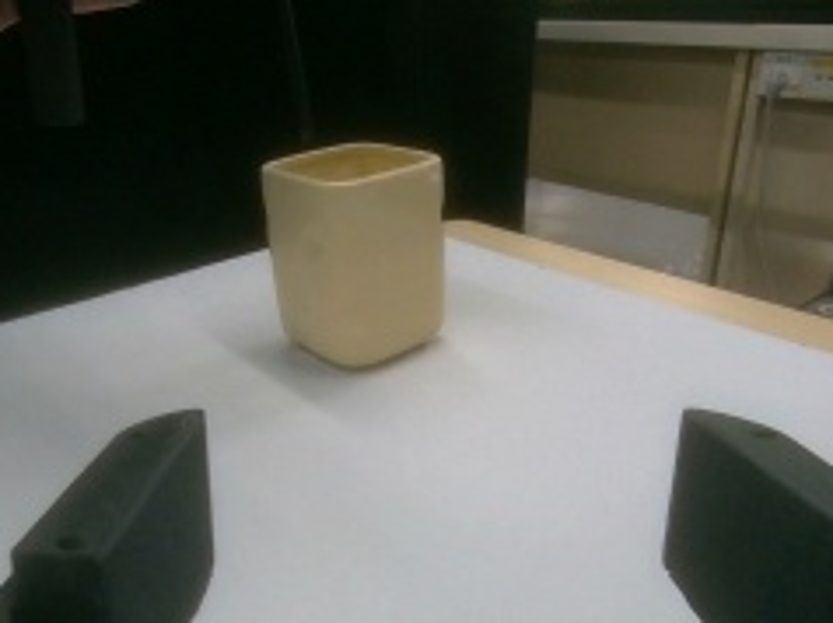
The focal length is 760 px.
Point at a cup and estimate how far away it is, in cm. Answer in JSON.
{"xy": [351, 194], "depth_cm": 39.1}
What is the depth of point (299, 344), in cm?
47.1
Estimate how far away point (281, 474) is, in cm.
36.1
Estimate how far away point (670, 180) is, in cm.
182.1
